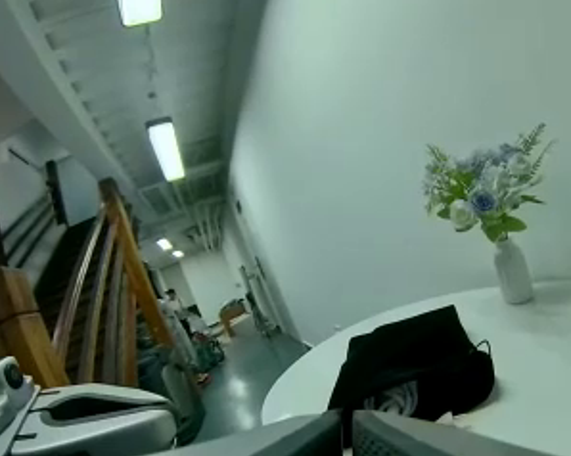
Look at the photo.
What depth does the camera see pixel <430, 45> at? Roughly is fine.
Answer: 2 ft
Depth reading at pixel <165, 326>? Roughly is fine.
Answer: 9 ft
How much more remote from the camera is pixel <263, 309> than pixel <211, 64>? Roughly is fine.
Answer: 6 ft
How far does pixel <152, 108> lie from the point of view of this shot? Roughly is fine.
Answer: 8 ft
What's the distance from my viewpoint to pixel <177, 284>? Roughly is fine.
Answer: 14 ft
